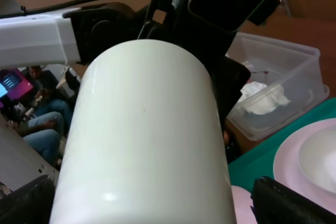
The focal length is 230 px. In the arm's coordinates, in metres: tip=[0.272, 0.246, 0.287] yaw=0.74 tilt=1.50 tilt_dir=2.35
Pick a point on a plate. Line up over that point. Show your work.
Plate: pixel (287, 163)
Going straight down, the gripper lands at: (153, 187)
Gap right in the picture ≈ 0.091 m
Gap up in the picture ≈ 0.220 m
Picture right, in the arm's axes = (cos(yaw), sin(yaw)) = (cos(0.74), sin(0.74)) = (0.738, 0.674)
Picture up, in the arm's axes = (-sin(yaw), cos(yaw)) = (-0.674, 0.738)
Move = gap right * picture right + gap up * picture up = 0.091 * (0.738, 0.674) + 0.220 * (-0.674, 0.738) = (-0.081, 0.224) m
Target = tip + move = (0.272, 0.246) + (-0.081, 0.224) = (0.191, 0.470) m
Distance to move = sqrt((-0.081)^2 + 0.224^2) = 0.238 m
Lined up before moving (within 0.02 m)? 0.238 >= 0.02, so no
